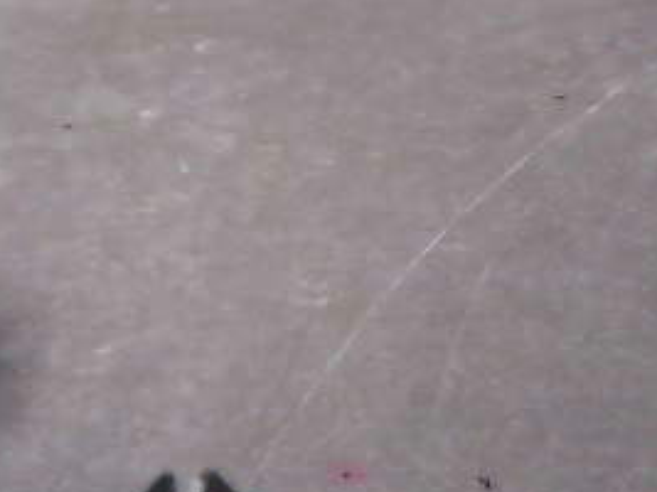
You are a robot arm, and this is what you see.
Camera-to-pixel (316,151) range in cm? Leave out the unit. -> 46.5
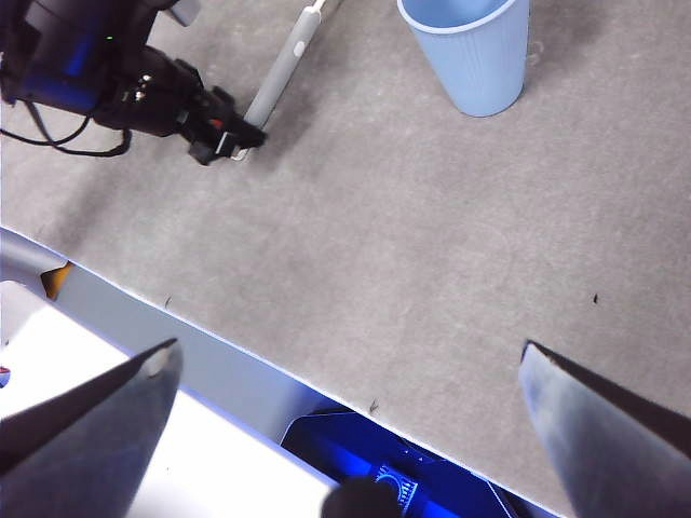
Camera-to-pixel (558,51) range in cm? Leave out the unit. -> 37.3
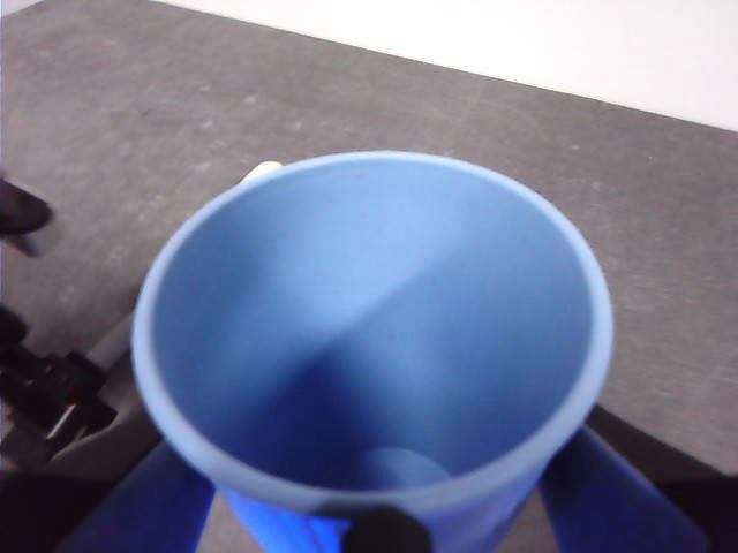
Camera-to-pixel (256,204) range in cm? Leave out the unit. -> 10.4
